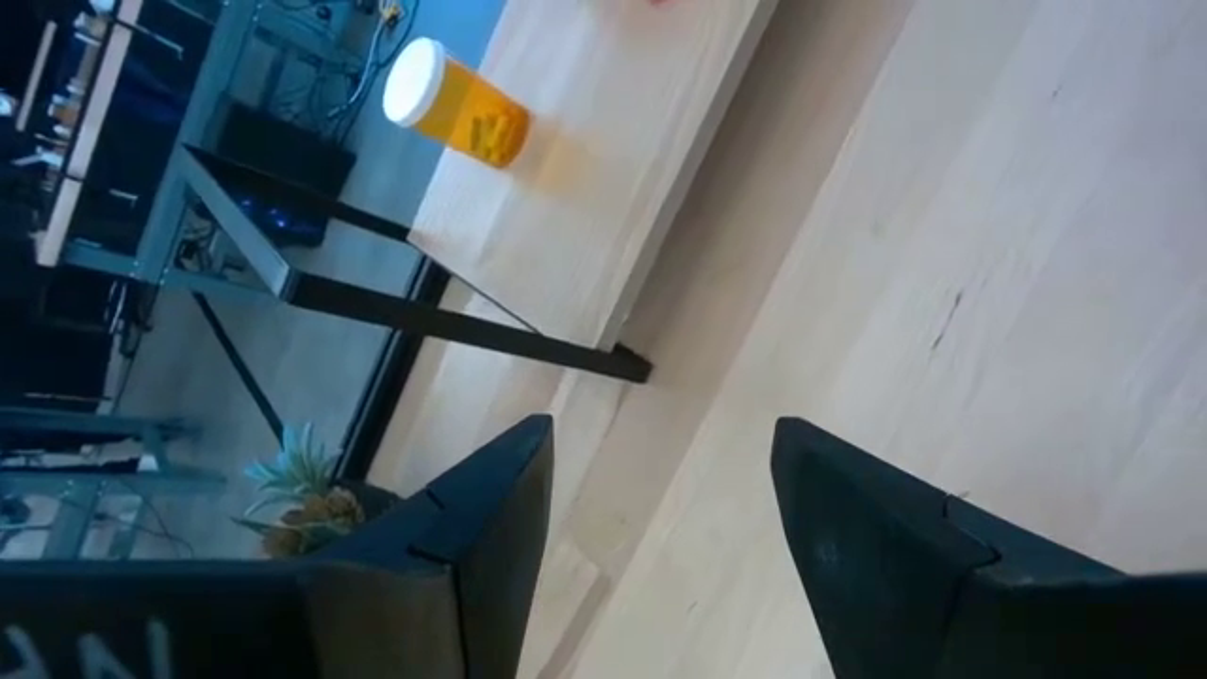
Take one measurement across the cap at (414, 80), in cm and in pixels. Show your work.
Physical span ≈ 4.6 cm
Edges: (397, 124), (431, 40)
Apparent span = √((431 − 397)² + (124 − 40)²) = 91 px
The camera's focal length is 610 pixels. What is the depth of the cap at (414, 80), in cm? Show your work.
Distance from the camera = focal length × physical span ÷ apparent span = 610 × 4.6 ÷ 91 = 30.8 cm
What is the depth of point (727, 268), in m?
0.296
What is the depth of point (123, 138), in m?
2.449
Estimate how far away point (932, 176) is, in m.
0.241
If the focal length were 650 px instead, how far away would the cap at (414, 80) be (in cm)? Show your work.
Distance from the camera = focal length × physical span ÷ apparent span = 650 × 4.6 ÷ 91 = 32.9 cm
